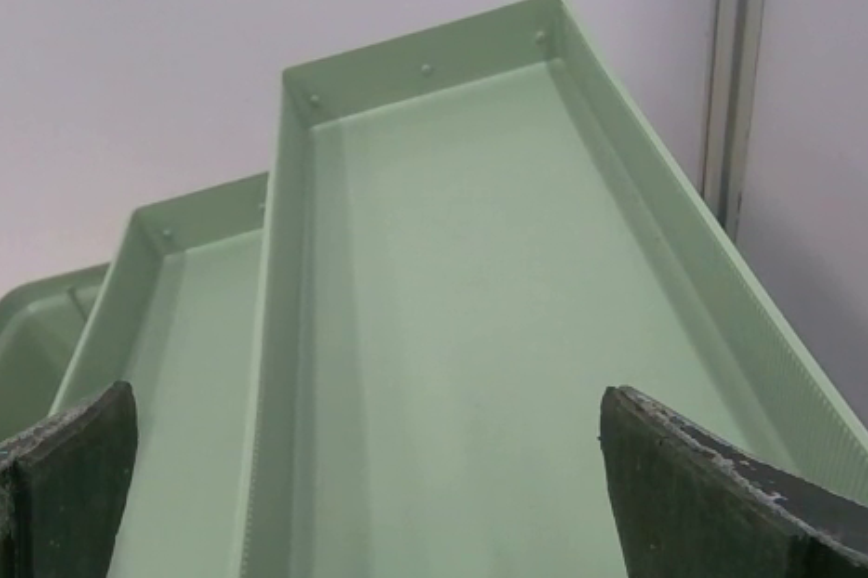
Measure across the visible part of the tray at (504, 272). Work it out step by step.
Physical size ≈ 18.8 cm
Opposite edges: (242, 539), (718, 231)
Size in the image = √((718 - 242)² + (539 - 231)²) = 567 px
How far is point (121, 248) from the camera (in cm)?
49.6
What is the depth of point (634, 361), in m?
0.29
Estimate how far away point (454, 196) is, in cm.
39.7
